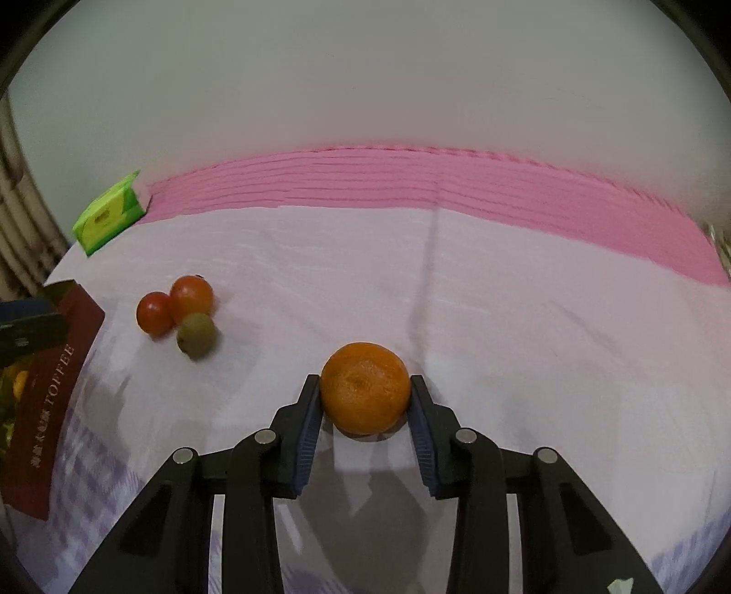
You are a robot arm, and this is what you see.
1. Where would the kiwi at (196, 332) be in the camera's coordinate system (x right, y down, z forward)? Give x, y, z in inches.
-3.8, 0.5, 5.6
